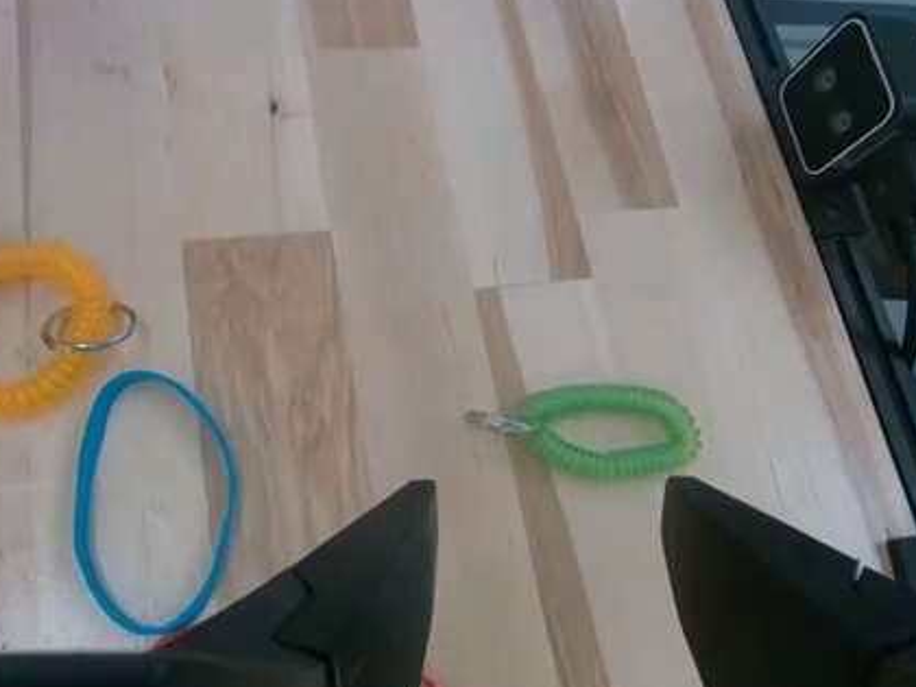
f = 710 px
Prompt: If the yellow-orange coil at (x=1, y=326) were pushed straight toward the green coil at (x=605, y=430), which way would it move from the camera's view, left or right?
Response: right

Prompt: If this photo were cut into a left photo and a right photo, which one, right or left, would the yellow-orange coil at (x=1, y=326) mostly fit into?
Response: left

